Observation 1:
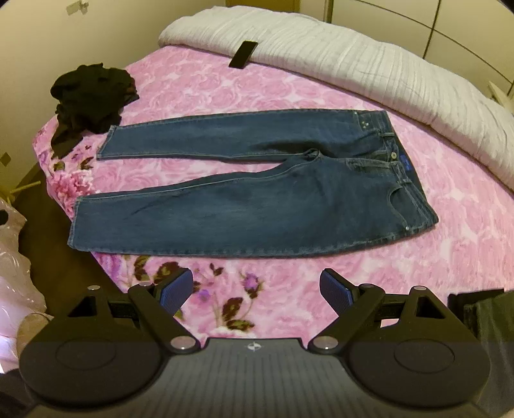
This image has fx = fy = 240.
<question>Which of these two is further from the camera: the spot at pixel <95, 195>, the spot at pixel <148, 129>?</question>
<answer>spot at pixel <148, 129></answer>
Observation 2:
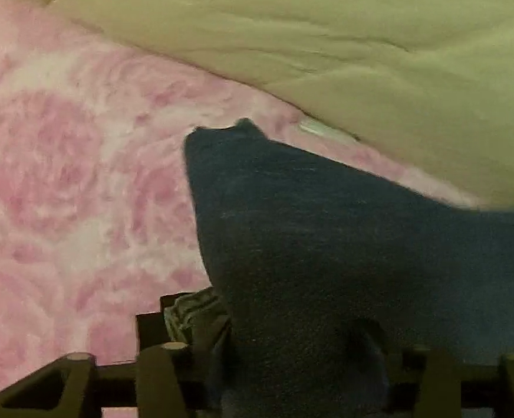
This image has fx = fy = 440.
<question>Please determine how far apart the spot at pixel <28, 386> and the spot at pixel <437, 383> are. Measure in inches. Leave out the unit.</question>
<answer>3.4</answer>
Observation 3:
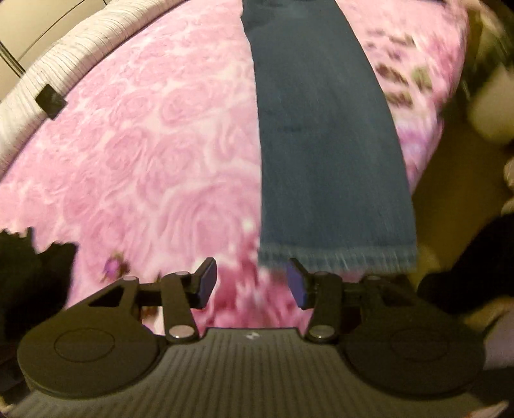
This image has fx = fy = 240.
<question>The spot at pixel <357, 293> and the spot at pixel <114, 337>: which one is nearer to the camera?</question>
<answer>spot at pixel <114, 337></answer>
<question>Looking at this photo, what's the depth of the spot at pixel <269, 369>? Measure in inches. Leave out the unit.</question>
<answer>1.9</answer>
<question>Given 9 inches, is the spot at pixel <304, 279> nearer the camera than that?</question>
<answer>Yes.</answer>
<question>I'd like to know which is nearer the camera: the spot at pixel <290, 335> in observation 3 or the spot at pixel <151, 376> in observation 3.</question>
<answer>spot at pixel <151, 376> in observation 3</answer>
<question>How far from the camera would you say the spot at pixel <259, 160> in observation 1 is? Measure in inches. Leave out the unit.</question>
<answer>23.4</answer>
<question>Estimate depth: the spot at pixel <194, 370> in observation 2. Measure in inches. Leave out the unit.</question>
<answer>3.8</answer>
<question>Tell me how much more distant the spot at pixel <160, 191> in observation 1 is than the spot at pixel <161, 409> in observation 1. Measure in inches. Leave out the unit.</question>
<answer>20.0</answer>
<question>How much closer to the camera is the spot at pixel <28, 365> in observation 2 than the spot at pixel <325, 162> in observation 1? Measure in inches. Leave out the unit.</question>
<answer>14.5</answer>
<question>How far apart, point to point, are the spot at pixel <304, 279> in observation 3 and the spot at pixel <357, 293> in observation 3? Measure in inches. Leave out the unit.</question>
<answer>1.0</answer>
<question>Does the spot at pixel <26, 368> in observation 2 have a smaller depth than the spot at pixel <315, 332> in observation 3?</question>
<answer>No.</answer>
